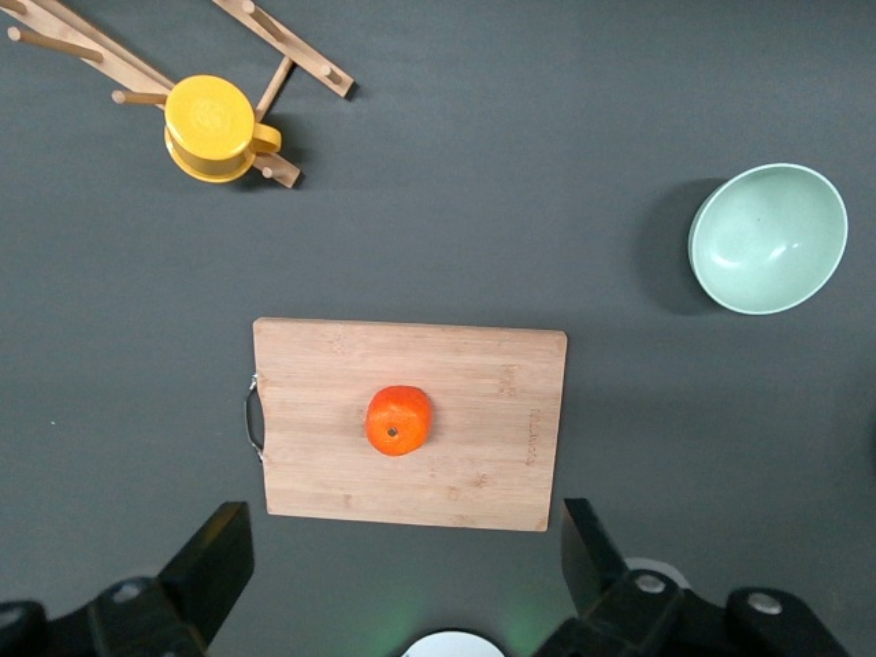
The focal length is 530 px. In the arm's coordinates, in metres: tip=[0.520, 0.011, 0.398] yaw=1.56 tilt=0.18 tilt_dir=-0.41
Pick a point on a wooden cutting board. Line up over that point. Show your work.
Wooden cutting board: at (482, 471)
Going straight down, the gripper lands at: (458, 297)
Offset right in the picture: about 0.025 m
Offset up in the picture: about -0.196 m
Picture right, in the arm's axes = (cos(yaw), sin(yaw)) = (cos(1.56), sin(1.56)) = (0.011, 1.000)
Picture up, in the arm's axes = (-sin(yaw), cos(yaw)) = (-1.000, 0.011)
Move = offset right * picture right + offset up * picture up = 0.025 * (0.011, 1.000) + (-0.196) * (-1.000, 0.011) = (0.196, 0.023) m
Goal = tip + move = (0.520, 0.011) + (0.196, 0.023) = (0.716, 0.034) m
Distance to move = sqrt(0.196^2 + 0.023^2) = 0.197 m
Lined up before moving (within 0.02 m)? 0.197 >= 0.02, so no
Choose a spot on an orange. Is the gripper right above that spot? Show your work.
Orange: at (400, 409)
Going straight down, the gripper lands at: (458, 297)
Offset right in the picture: about -0.056 m
Offset up in the picture: about -0.100 m
Picture right, in the arm's axes = (cos(yaw), sin(yaw)) = (cos(1.56), sin(1.56)) = (0.011, 1.000)
Picture up, in the arm's axes = (-sin(yaw), cos(yaw)) = (-1.000, 0.011)
Move = offset right * picture right + offset up * picture up = -0.056 * (0.011, 1.000) + (-0.100) * (-1.000, 0.011) = (0.099, -0.057) m
Goal = tip + move = (0.520, 0.011) + (0.099, -0.057) = (0.619, -0.046) m
Distance to move = sqrt(0.099^2 + (-0.057)^2) = 0.114 m
Lined up (within 0.02 m)? 0.114 >= 0.02, so no
